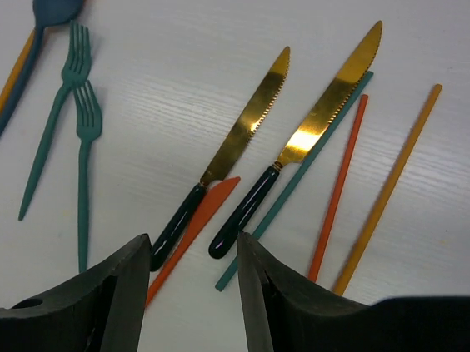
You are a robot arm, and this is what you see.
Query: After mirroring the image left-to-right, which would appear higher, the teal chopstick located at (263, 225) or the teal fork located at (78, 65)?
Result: the teal fork
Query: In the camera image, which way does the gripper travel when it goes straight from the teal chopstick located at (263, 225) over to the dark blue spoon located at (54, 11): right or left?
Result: left
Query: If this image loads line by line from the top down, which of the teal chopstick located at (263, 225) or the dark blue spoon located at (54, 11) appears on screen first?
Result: the dark blue spoon
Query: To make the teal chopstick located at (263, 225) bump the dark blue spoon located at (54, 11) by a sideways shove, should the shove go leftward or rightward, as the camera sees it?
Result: leftward
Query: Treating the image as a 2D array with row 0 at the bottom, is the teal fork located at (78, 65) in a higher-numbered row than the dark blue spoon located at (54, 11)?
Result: no
